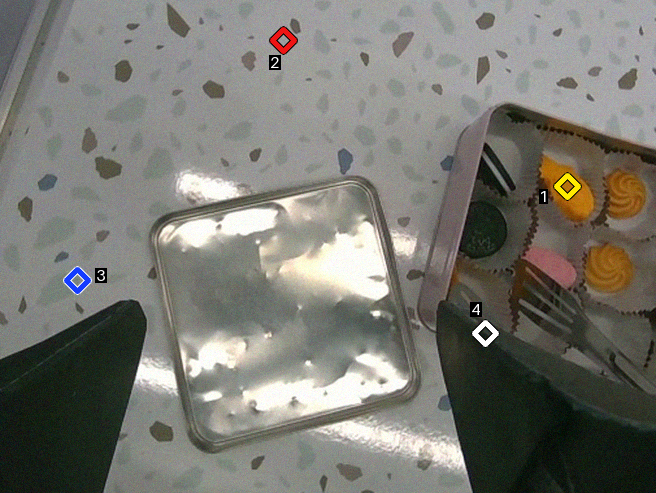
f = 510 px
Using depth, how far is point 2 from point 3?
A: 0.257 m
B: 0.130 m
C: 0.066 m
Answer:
A
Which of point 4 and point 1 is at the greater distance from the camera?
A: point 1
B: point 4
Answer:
A
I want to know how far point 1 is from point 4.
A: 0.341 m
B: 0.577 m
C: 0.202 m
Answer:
A
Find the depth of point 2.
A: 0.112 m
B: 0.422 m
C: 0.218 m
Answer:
B
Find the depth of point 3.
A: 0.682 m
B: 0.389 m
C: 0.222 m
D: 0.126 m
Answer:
B
